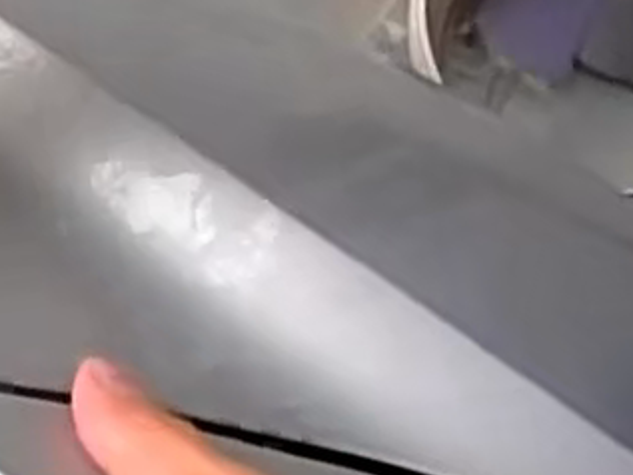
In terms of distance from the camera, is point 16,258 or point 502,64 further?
point 502,64

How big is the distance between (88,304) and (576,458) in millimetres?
137

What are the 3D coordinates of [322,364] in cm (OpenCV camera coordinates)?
(0.2, 3.4, 39.3)

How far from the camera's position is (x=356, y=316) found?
401 millimetres

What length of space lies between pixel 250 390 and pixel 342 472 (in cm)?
3.2

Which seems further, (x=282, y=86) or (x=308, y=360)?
(x=282, y=86)

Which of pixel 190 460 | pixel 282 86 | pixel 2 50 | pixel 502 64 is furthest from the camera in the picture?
pixel 282 86

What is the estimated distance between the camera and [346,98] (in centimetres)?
143.5

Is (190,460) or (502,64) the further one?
(502,64)

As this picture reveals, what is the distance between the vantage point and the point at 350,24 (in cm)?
146.9

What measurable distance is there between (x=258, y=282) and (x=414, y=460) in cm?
6.4

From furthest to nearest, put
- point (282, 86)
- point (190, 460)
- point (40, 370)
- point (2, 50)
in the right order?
point (282, 86)
point (2, 50)
point (40, 370)
point (190, 460)

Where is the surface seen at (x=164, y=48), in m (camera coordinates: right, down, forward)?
(-0.151, -0.189, 1.438)

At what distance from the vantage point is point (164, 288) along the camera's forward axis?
39.1 centimetres

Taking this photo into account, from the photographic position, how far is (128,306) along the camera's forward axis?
38.5 cm

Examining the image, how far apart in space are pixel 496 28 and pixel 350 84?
0.744ft

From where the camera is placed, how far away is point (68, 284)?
0.382 metres

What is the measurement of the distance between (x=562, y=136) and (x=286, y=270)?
0.833m

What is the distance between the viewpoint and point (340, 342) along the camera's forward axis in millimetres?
397

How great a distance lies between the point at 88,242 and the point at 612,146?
2.867 feet

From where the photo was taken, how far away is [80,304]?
0.379m

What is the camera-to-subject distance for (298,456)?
37.3cm

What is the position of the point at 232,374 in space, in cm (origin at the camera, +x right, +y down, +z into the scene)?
(-2.2, 3.6, 38.5)
